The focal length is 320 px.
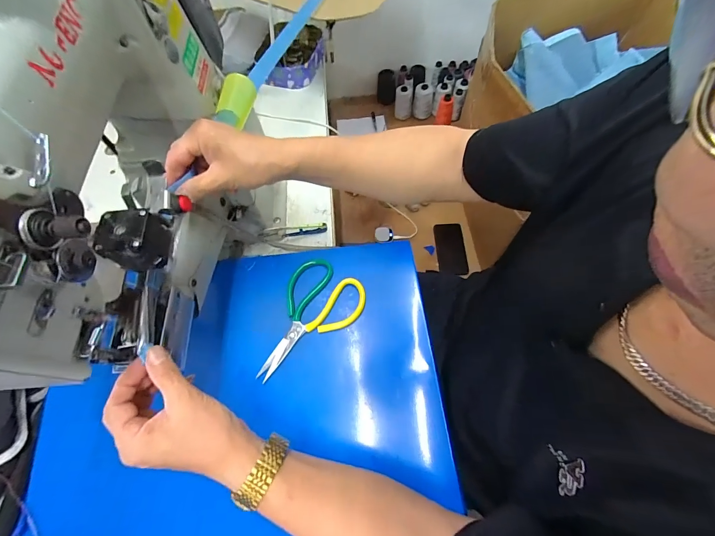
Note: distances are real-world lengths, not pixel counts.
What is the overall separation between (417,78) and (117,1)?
3.910 ft

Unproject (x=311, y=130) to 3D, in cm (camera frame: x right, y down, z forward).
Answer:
(-10.2, -30.3, 69.9)

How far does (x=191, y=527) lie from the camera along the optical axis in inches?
19.16

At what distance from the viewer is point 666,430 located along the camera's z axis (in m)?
0.168

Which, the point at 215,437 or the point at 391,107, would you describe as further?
the point at 391,107

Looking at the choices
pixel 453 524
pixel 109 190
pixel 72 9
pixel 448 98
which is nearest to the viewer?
pixel 72 9

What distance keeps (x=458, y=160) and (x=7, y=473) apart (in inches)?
27.16

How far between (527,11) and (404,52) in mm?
510

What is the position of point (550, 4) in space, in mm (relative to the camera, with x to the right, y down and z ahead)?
(417, -568, 688)

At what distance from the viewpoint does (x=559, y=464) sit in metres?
0.235

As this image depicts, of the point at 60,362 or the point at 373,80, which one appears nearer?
the point at 60,362

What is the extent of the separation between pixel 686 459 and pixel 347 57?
1178 millimetres

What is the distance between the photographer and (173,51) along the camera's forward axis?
323 millimetres

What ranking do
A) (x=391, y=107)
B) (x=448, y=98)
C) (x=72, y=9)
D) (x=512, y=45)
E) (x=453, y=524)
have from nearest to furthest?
(x=72, y=9) → (x=453, y=524) → (x=512, y=45) → (x=448, y=98) → (x=391, y=107)

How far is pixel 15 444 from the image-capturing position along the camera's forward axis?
0.422 metres

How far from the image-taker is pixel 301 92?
73.9 centimetres

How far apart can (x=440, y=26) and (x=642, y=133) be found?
1090 millimetres

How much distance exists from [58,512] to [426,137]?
674 millimetres

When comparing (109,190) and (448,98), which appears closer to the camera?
(109,190)

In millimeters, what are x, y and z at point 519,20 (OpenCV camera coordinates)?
(355, -543, 699)

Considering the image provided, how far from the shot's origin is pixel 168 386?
0.923ft

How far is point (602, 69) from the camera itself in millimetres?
704

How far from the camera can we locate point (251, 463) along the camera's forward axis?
0.273 metres
